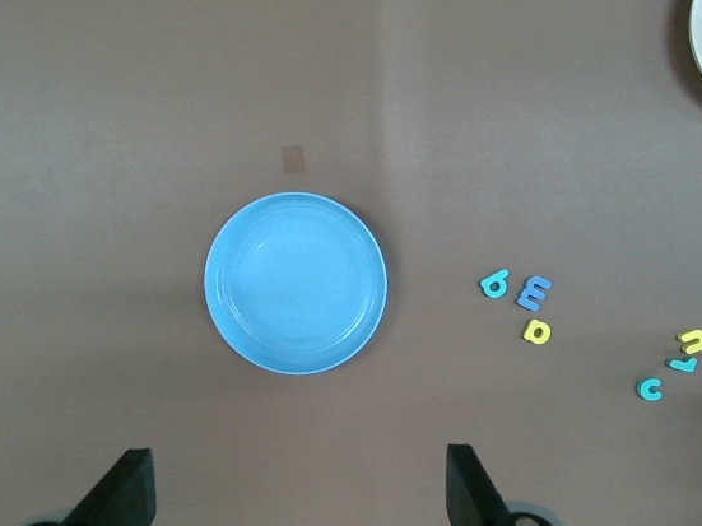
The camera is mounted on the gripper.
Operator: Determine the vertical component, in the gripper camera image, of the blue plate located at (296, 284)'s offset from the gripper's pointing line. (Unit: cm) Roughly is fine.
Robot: Up by 1 cm
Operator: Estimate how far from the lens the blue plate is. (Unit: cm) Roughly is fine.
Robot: 55 cm
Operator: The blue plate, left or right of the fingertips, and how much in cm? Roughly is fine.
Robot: Left by 3 cm
